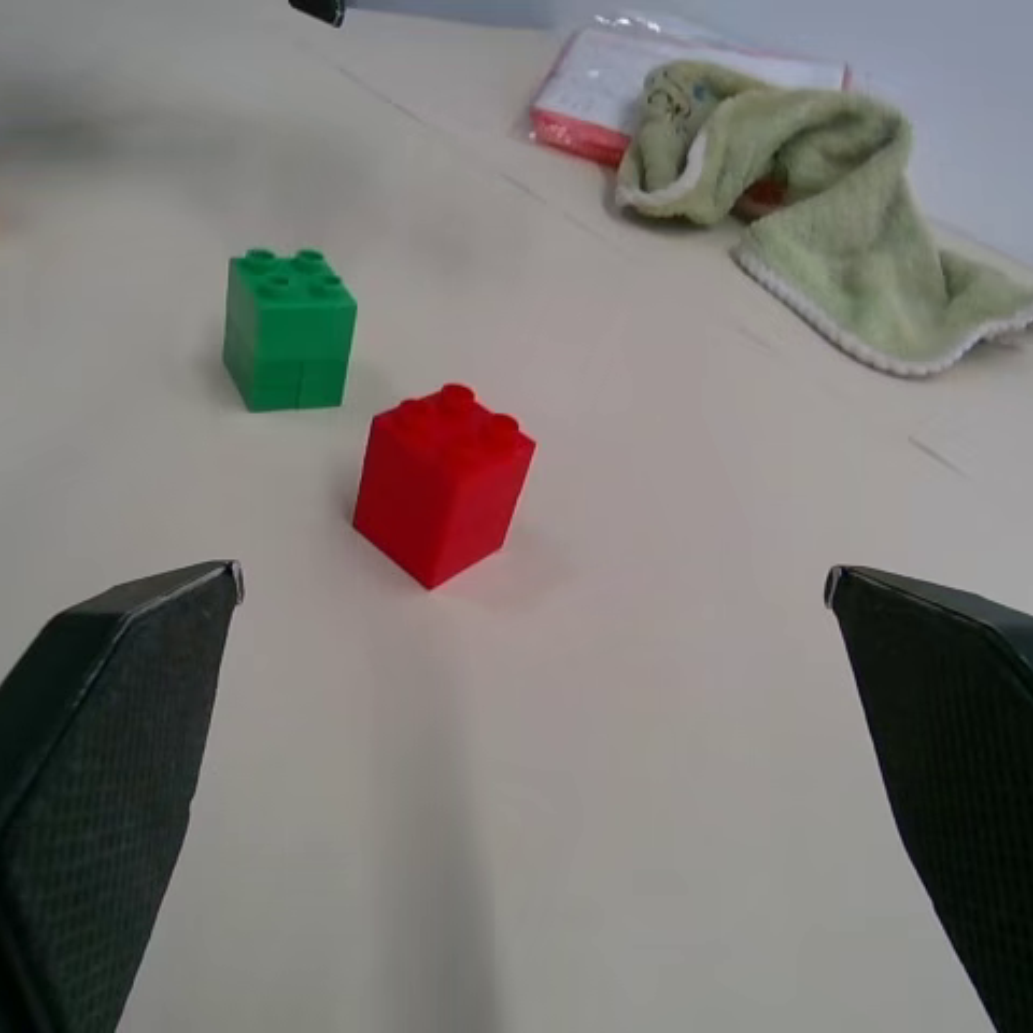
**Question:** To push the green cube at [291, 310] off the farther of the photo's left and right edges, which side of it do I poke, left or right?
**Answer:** left

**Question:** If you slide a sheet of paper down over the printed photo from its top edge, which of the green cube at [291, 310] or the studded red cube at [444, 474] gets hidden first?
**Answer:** the green cube

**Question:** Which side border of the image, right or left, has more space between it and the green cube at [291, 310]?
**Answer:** right

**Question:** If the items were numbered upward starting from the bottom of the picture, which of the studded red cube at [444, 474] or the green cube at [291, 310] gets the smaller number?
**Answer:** the studded red cube

